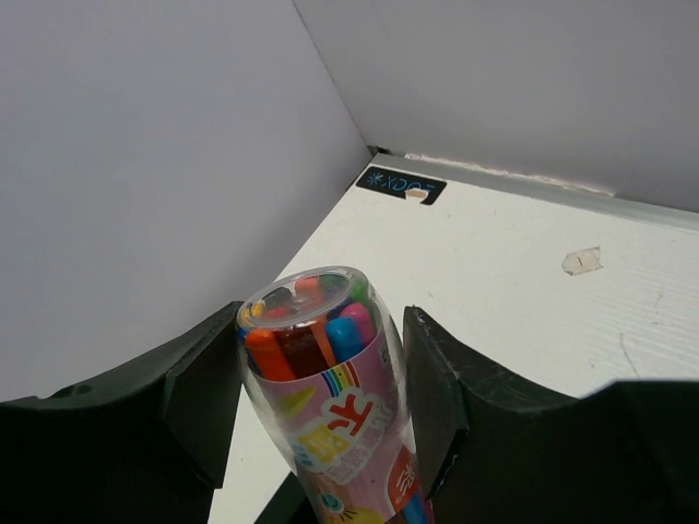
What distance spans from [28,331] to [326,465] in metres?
0.346

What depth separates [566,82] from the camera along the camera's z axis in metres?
0.326

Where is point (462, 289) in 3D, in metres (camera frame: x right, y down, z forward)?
(0.106, 0.021, 0.373)

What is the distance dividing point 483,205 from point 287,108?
23.6cm

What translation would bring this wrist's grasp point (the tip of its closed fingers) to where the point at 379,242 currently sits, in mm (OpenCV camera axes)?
(45, -41, 298)

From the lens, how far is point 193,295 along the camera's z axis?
460 mm

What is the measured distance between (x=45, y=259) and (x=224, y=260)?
0.169 meters

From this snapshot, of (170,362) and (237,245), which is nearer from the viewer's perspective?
(170,362)

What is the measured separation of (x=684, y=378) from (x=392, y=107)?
36.3cm

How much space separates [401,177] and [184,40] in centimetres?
25.9

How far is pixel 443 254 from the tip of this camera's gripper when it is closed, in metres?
0.275

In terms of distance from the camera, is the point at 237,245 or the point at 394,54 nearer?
the point at 394,54

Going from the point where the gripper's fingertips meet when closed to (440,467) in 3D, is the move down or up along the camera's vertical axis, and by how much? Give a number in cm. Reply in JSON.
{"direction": "down", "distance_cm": 2.7}

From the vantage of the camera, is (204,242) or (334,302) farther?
(204,242)

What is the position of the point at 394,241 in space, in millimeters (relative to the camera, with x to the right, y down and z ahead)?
(55, -25, 440)

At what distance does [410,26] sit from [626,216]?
0.806 feet

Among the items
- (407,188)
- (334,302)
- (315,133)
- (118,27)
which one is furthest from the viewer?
(315,133)

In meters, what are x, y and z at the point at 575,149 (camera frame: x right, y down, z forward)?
(0.204, -0.103, 0.372)

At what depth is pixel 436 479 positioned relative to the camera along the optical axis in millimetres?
95

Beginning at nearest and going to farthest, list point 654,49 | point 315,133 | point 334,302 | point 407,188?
point 334,302 → point 654,49 → point 407,188 → point 315,133

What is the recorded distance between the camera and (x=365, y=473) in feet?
0.422

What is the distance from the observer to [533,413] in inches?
1.87

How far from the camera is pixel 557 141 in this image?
0.377 metres

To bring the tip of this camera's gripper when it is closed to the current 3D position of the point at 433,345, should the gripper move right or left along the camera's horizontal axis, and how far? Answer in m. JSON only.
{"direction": "right", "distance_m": 0.028}

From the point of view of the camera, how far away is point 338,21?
421 millimetres

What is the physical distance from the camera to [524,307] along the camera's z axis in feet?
1.116

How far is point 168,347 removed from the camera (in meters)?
0.102
